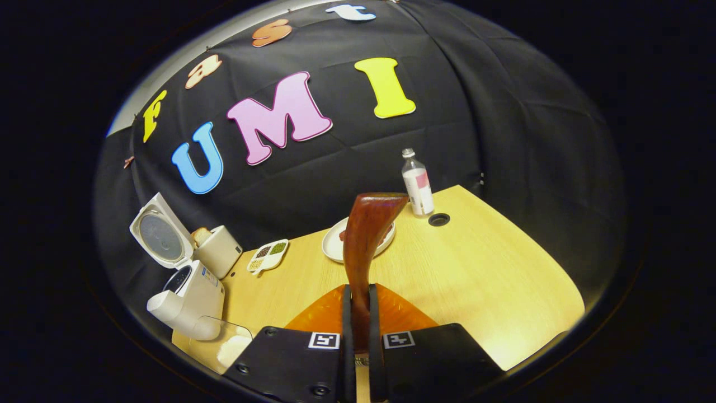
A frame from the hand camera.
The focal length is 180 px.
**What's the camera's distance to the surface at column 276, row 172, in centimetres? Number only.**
60.9

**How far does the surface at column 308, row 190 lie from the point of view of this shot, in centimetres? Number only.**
64.4

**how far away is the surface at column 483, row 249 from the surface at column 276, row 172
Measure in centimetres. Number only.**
67.7

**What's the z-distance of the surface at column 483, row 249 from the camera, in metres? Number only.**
0.257

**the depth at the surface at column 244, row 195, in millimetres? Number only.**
636

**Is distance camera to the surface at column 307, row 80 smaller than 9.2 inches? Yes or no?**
No.

